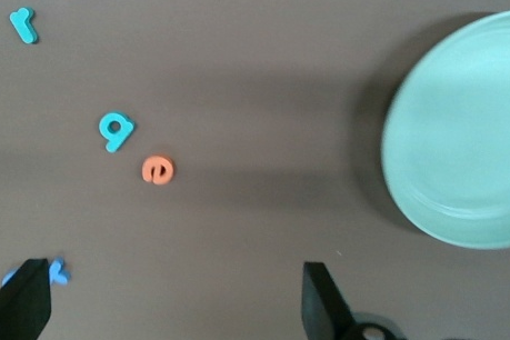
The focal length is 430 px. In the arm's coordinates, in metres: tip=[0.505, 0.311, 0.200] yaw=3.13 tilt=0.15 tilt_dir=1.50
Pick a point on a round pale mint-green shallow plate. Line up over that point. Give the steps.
Round pale mint-green shallow plate: pixel (470, 146)
Where the gripper would land: (194, 122)
Offset right in the image ≈ 0.231 m
Offset up in the image ≈ -0.022 m
Image right, in the arm's axes = (cos(yaw), sin(yaw)) = (cos(3.13), sin(3.13)) = (-1.000, 0.012)
Image up, in the arm's axes = (-sin(yaw), cos(yaw)) = (-0.012, -1.000)
Move = offset right · image right + offset up · image up = 0.231 · (-1.000, 0.012) + (-0.022) · (-0.012, -1.000) = (-0.231, 0.025) m
Goal = tip + move = (0.505, 0.311) + (-0.231, 0.025) = (0.274, 0.336) m
Distance to move = √((-0.231)² + 0.025²) = 0.232 m
Lined up before the move (within 0.02 m)? 0.232 ≥ 0.02, so no
